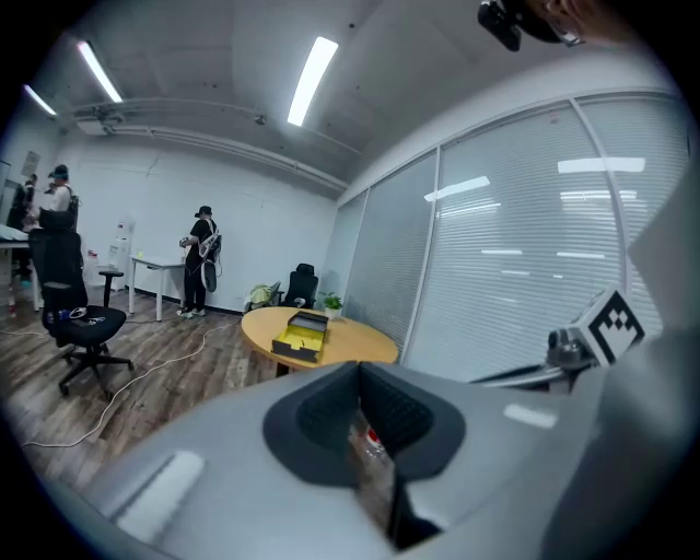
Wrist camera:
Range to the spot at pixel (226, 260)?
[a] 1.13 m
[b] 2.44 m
[b] 2.44 m
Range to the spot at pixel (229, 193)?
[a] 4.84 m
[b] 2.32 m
[b] 2.32 m
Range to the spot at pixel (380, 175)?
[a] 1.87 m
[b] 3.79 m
[a] 1.87 m
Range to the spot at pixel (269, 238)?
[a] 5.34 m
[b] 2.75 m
[b] 2.75 m
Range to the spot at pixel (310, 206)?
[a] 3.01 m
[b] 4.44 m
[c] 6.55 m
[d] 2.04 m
[a] 3.01 m
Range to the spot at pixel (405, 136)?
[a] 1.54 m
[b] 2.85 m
[a] 1.54 m
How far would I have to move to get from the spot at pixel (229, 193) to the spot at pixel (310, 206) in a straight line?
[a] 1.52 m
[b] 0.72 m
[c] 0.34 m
[a] 1.52 m
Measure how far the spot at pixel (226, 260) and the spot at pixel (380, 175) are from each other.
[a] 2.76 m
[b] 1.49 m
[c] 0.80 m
[a] 2.76 m
